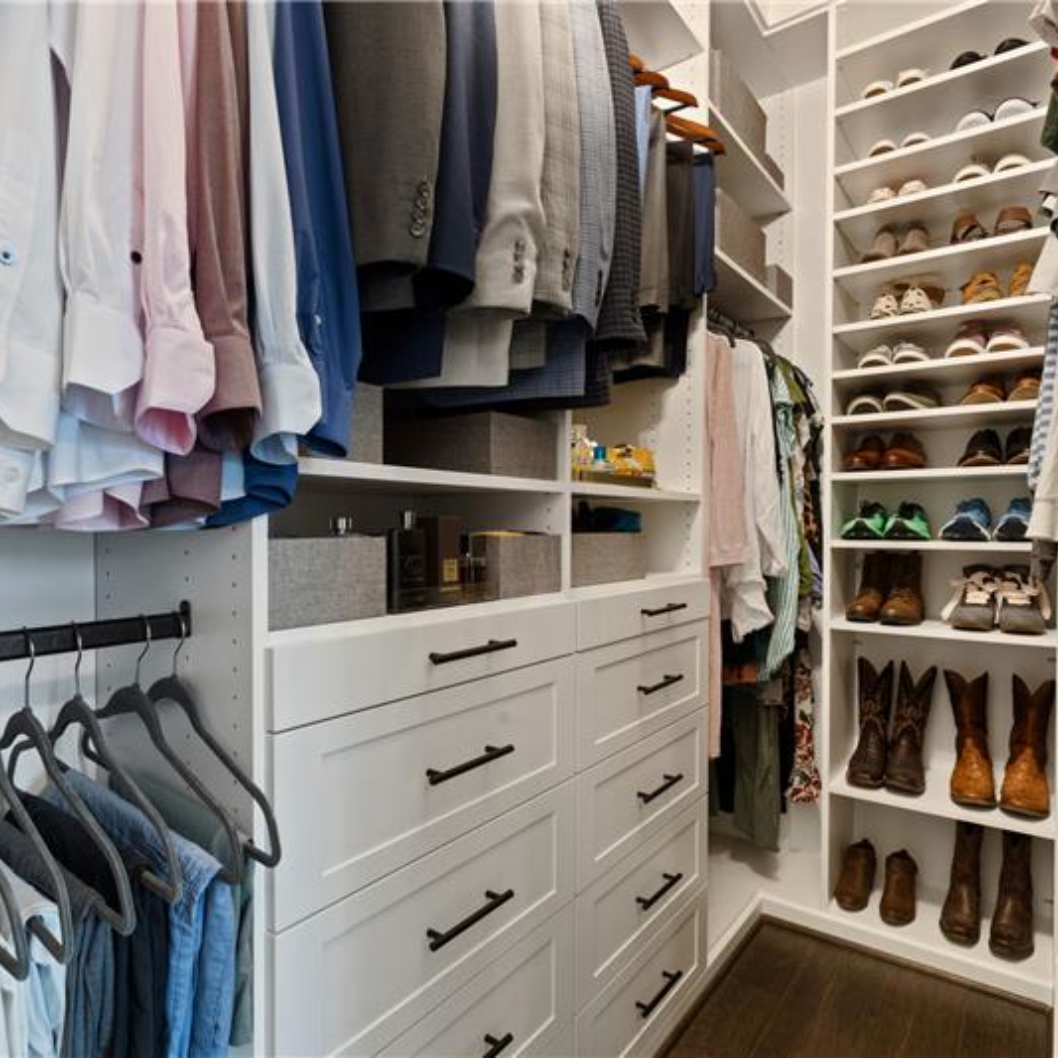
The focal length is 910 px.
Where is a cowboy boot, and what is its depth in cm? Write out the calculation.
Location: (1027, 753)
Edge pixels: (1023, 814), (1037, 687)
Apparent size = √((1037 − 1023)² + (814 − 687)²) = 128 px
Actual size ≈ 30.9 cm
Distance = focal length × actual size / apparent size = 910 × 30.9 / 128 = 219.7 cm
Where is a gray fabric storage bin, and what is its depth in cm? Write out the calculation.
Location: (475, 443)
Edge pixels: (386, 439), (554, 447)
Apparent size = √((554 − 386)² + (447 − 439)²) = 168 px
Actual size ≈ 29.6 cm
Distance = focal length × actual size / apparent size = 910 × 29.6 / 168 = 160.3 cm
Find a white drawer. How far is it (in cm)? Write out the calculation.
Location: (413, 777)
Edge pixels: (274, 872), (572, 693)
Apparent size = √((572 − 274)² + (872 − 693)²) = 348 px
Actual size ≈ 50.4 cm
Distance = focal length × actual size / apparent size = 910 × 50.4 / 348 = 131.8 cm
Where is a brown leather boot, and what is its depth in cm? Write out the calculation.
Location: (969, 743)
Edge pixels: (963, 677), (975, 806)
Apparent size = √((975 − 963)² + (806 − 677)²) = 130 px
Actual size ≈ 32.3 cm
Distance = focal length × actual size / apparent size = 910 × 32.3 / 130 = 226.1 cm
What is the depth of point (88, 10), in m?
0.94
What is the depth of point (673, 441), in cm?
207.3
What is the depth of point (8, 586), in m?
1.24
